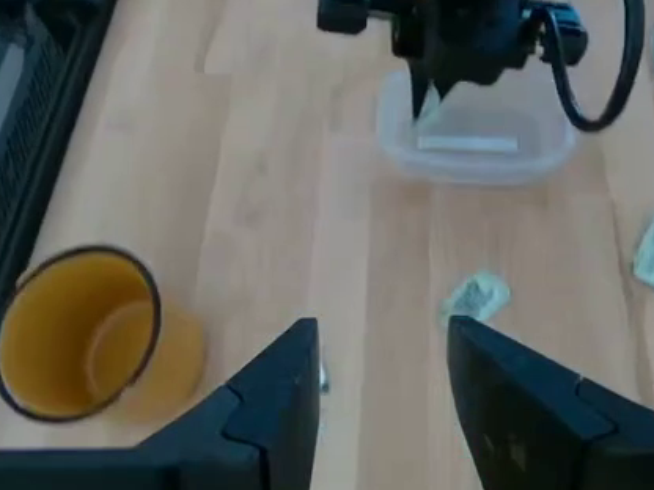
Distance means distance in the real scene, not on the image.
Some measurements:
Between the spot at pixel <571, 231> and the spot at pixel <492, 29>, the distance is 0.177 m.
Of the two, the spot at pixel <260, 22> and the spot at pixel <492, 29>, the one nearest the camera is the spot at pixel <492, 29>.
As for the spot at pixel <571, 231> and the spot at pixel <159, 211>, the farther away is the spot at pixel <159, 211>.
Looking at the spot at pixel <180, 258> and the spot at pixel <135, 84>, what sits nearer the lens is the spot at pixel <180, 258>.
